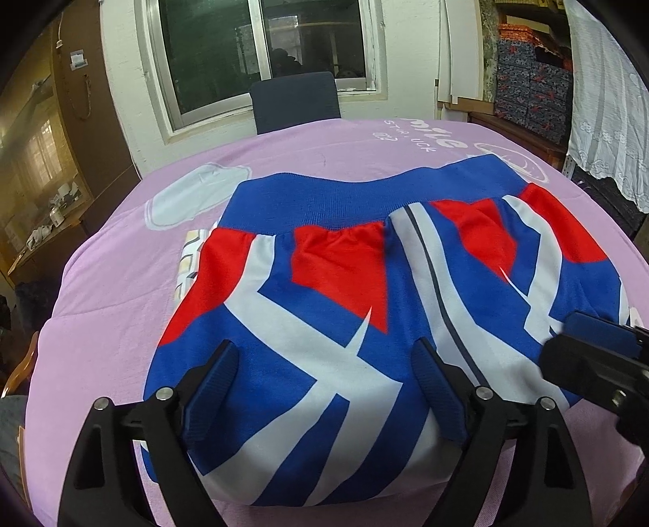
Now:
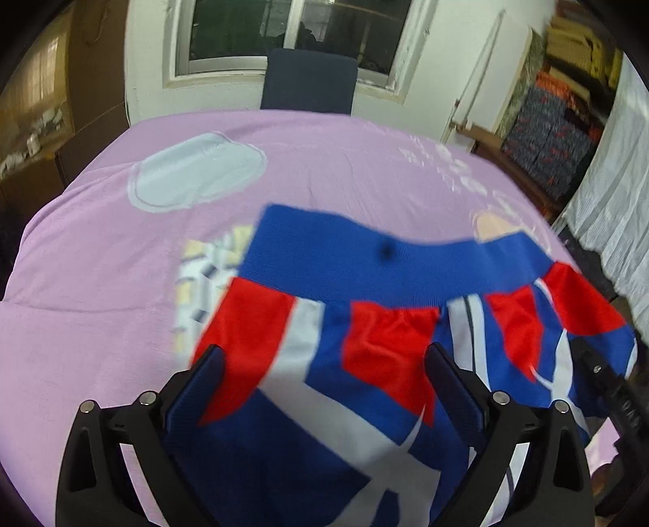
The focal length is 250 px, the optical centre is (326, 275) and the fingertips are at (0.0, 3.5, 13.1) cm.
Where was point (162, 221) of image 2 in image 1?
[173, 233]
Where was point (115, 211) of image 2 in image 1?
[137, 236]
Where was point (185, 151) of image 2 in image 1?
[186, 183]
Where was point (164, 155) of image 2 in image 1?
[170, 190]
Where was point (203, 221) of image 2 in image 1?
[202, 224]
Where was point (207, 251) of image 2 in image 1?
[200, 235]
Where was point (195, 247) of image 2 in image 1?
[192, 235]
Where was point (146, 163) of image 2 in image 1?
[156, 198]
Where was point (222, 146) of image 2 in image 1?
[216, 172]
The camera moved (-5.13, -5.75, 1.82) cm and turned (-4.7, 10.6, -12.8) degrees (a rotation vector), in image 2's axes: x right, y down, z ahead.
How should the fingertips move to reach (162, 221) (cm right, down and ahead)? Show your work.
In image 1: (173, 233)
Lens distortion: too large to triangulate
Depth ~ 17.4 cm
Right of the camera ~ -13.7 cm
Down from the camera ~ -4.6 cm
From the fingertips = (right, down, depth) - fingertips = (-13.7, -4.6, 17.4) - (0.0, 3.5, 13.1) = (-13.7, -8.1, 4.3) cm
Between the fingers? no
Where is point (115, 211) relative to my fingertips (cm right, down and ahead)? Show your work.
In image 1: (137, 236)
Lens distortion: too large to triangulate
Depth ~ 16.8 cm
Right of the camera ~ -19.9 cm
Down from the camera ~ -6.1 cm
From the fingertips = (right, down, depth) - fingertips = (-19.9, -6.1, 16.8) - (0.0, 3.5, 13.1) = (-19.9, -9.6, 3.7) cm
Between the fingers? no
